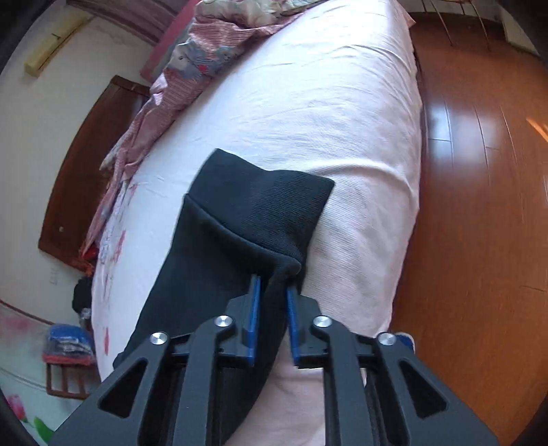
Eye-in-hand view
**What is the distance between the camera and the pants at pixel (240, 220)? (in mm)**
135 millimeters

**Estimate, in the real 3D scene, the distance from the pants at pixel (240, 220) to the surface at (190, 109). (in mm)**
496 millimeters

**Not the pixel distance, the real one: how far is the surface at (148, 227) from the surface at (309, 394)? (in mm)**
357 millimeters

**Tell me the distance between the camera and the surface at (148, 227). (in mm)**
338 millimeters

**Tell me how far into the scene the surface at (270, 252) sits, measured from the camera. (in mm)**
118 millimeters

**how far between the surface at (400, 214) and the surface at (270, 252)
(in mm)**
117 millimeters

**If I drew a straight line from the surface at (326, 263) to the surface at (296, 220), how long would it be? (in mm)**
36 millimeters

**Would you say the surface at (296, 220) lies more than 200 millimeters from where the camera is? Reply YES or NO.**
NO

